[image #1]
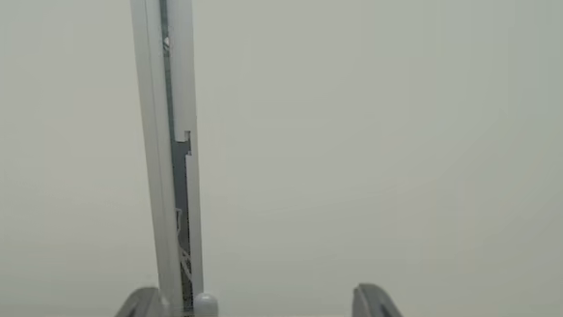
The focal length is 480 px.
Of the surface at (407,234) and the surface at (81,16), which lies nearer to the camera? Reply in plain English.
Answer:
The surface at (81,16).
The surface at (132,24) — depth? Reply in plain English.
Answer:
The surface at (132,24) sits about 598 millimeters away.
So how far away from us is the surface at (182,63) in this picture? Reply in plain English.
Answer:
618 millimeters from the camera.
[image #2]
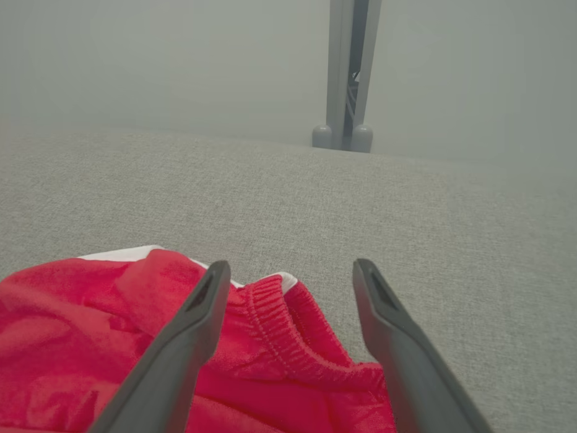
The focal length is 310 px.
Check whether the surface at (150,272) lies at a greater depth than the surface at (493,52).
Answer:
no
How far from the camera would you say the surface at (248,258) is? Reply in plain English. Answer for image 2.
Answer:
I'd say 230 millimeters.
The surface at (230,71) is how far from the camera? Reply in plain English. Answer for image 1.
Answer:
It's roughly 623 millimeters from the lens.
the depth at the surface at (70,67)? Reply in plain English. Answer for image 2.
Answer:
Somewhere near 585 millimeters.
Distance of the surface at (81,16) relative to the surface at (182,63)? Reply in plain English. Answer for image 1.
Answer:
About 134 millimeters apart.
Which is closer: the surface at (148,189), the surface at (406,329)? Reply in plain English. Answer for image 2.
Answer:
That would be the surface at (406,329).
